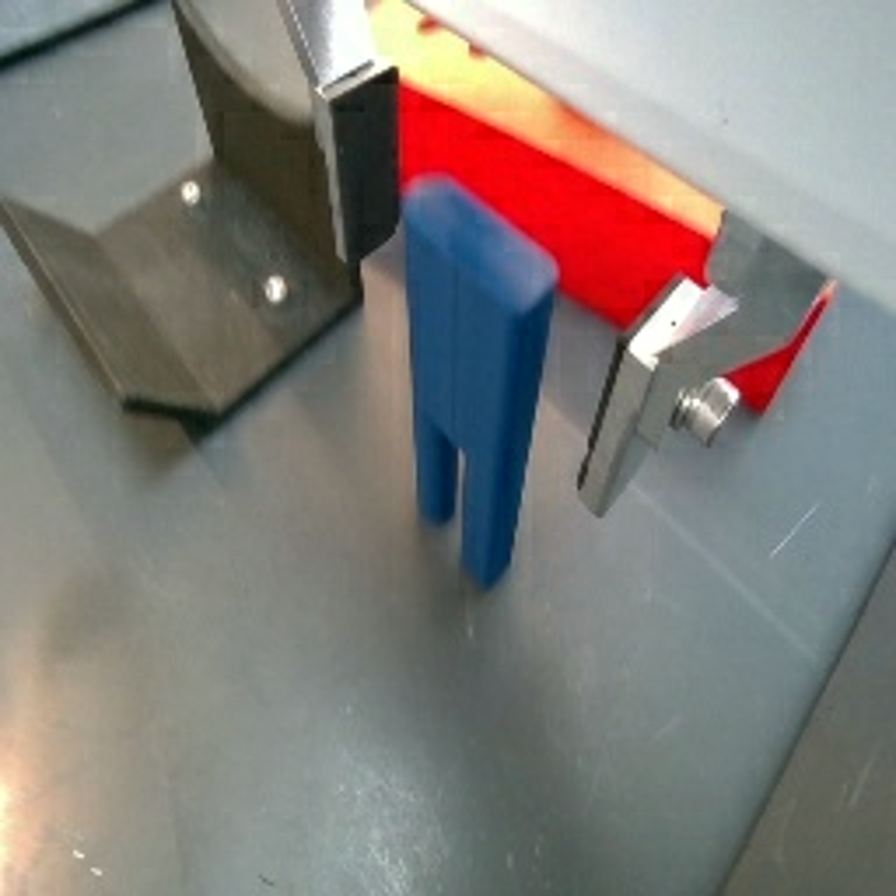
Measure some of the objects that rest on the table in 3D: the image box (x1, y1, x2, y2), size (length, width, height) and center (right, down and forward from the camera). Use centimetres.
- blue plastic block: [402, 178, 556, 588]; [4.0, 1.7, 10.1]; [0.6, -0.4, 16.1] cm

